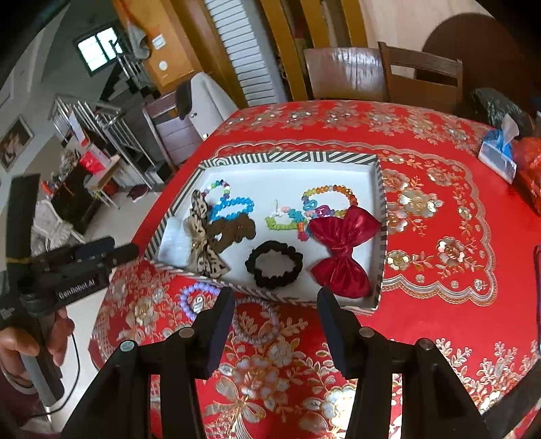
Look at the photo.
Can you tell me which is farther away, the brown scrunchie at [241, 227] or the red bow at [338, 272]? the brown scrunchie
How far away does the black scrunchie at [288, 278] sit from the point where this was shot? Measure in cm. approximately 23.3 centimetres
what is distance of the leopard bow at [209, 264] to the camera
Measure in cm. approximately 25.3 centimetres
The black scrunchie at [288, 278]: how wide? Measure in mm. approximately 59 millimetres
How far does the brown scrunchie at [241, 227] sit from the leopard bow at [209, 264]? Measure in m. approximately 0.068 metres
